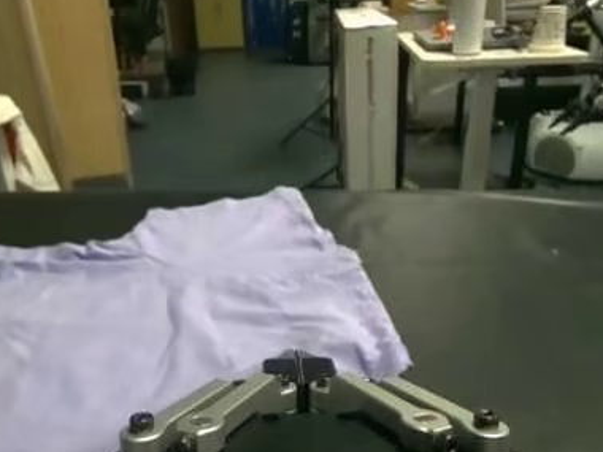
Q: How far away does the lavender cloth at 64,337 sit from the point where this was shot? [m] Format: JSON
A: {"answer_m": 0.32}
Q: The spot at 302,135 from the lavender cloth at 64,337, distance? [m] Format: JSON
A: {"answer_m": 3.35}
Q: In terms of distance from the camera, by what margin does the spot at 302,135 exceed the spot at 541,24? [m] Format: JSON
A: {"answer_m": 2.38}
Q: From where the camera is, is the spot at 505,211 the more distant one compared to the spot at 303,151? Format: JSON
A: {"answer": false}
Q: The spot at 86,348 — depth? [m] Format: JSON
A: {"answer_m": 0.31}
